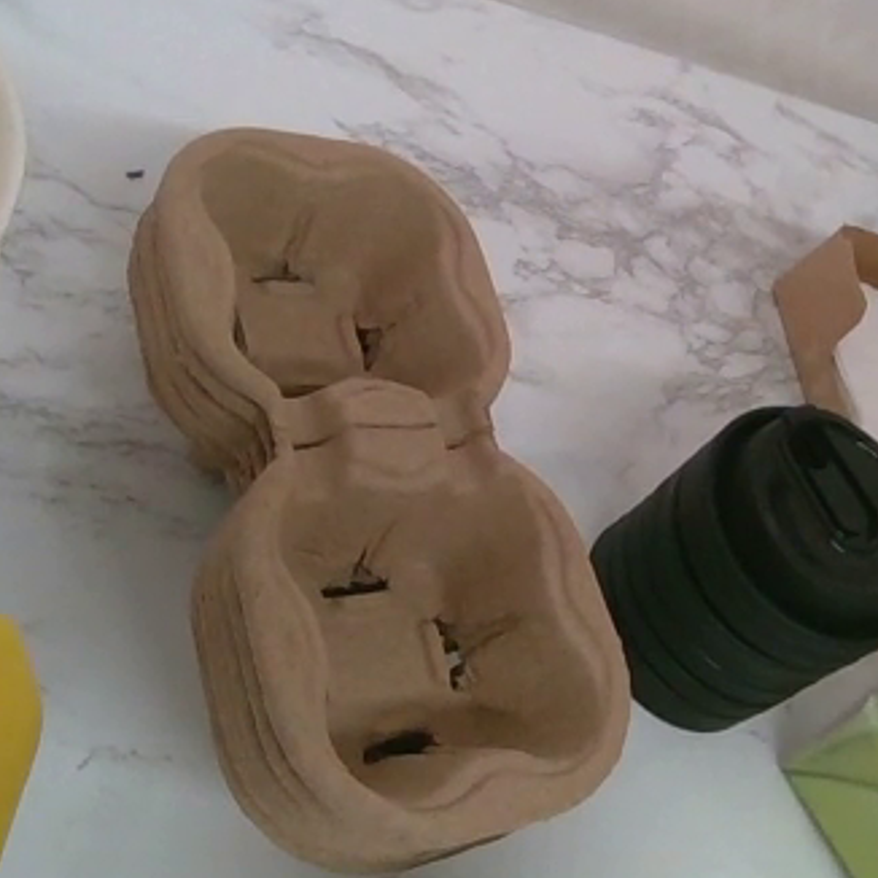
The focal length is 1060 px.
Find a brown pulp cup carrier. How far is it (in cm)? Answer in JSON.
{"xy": [410, 658], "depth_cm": 30.4}
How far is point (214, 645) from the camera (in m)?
0.254
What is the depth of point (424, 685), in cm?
30.2
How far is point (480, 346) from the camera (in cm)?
33.4
